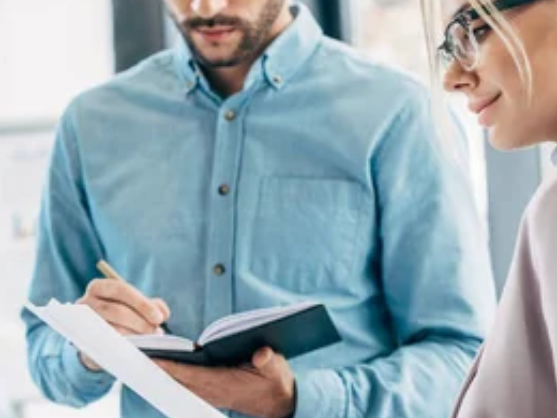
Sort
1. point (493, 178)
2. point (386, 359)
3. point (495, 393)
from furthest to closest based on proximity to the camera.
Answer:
point (493, 178) > point (386, 359) > point (495, 393)

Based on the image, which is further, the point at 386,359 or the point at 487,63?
the point at 386,359

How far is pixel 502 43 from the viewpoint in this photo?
1.29 meters

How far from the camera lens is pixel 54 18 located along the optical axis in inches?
218

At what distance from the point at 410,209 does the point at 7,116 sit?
151 inches

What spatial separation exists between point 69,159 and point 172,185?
0.61 feet

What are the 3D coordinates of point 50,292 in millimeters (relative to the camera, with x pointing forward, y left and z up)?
(2081, 332, -121)

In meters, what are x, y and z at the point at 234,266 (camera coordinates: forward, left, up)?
(1.92, 0.06, -0.08)

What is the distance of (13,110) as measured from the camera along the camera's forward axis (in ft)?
18.2

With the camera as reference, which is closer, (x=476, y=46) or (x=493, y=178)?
(x=476, y=46)

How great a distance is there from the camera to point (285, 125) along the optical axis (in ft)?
6.45

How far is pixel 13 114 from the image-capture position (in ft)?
18.2

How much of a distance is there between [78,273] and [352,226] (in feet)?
1.41

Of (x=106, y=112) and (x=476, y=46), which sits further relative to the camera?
(x=106, y=112)

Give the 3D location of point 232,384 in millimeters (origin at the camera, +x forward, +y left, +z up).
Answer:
(1720, 55, -210)

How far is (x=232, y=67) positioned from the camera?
79.4 inches

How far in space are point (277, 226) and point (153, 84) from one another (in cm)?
30

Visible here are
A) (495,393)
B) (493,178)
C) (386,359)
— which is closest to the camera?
(495,393)

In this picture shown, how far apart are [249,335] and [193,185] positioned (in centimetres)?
41

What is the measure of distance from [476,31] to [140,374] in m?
0.46

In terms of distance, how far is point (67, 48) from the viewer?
18.3 ft

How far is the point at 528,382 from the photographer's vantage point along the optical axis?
120cm

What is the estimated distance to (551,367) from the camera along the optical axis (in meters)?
1.20
